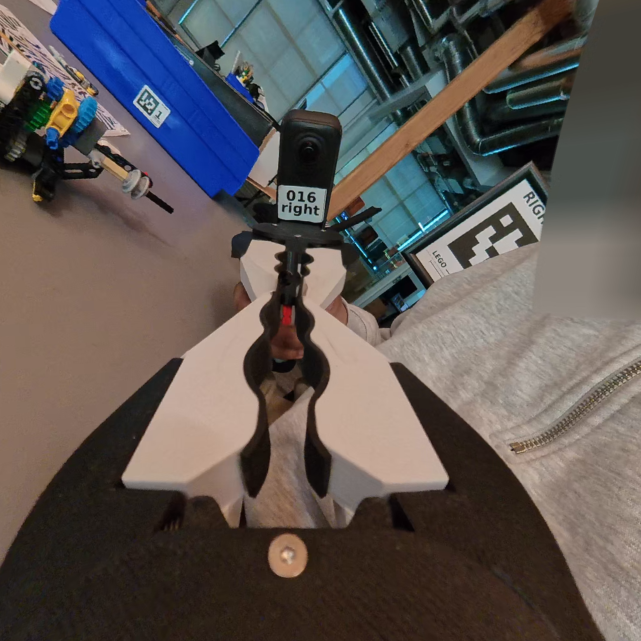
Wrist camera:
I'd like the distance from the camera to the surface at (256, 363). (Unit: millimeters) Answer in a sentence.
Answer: Seen from the camera, the surface at (256, 363) lies at a depth of 96 mm.
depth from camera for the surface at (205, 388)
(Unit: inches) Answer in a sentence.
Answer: The surface at (205, 388) lies at roughly 3.3 in from the camera.
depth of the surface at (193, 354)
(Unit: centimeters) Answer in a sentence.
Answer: The range from the camera to the surface at (193, 354) is 9.4 cm.
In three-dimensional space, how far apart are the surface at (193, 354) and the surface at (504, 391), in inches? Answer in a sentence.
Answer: Between the surface at (193, 354) and the surface at (504, 391), the distance is 8.2 in.
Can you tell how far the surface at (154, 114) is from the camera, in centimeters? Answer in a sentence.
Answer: The surface at (154, 114) appears at a camera distance of 44.3 cm.
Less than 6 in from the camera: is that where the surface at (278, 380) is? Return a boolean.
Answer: false
